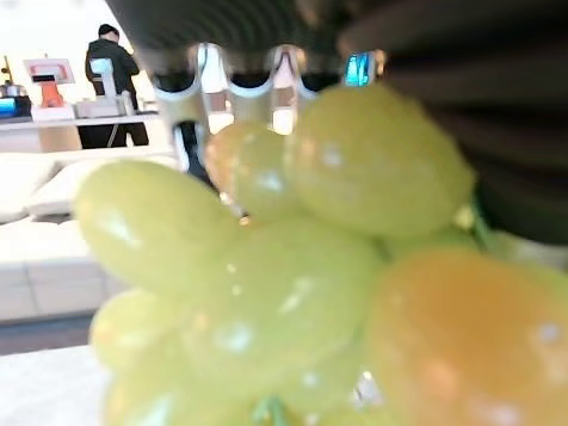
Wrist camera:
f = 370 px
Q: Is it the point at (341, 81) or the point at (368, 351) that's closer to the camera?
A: point at (368, 351)
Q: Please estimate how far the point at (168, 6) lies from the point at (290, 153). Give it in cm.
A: 3.7
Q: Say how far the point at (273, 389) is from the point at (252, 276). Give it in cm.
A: 2.3
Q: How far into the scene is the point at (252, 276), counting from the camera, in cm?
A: 6.6
